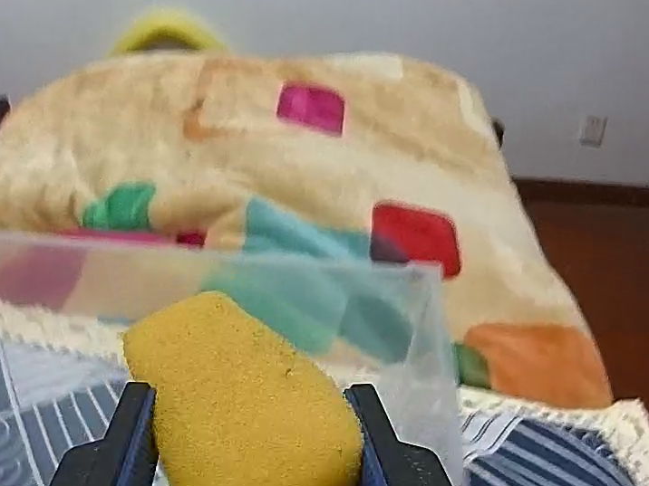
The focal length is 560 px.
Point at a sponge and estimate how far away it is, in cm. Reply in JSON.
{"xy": [251, 434], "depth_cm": 10.0}
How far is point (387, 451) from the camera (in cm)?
9.1
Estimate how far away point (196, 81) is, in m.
0.709
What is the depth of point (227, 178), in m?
0.561
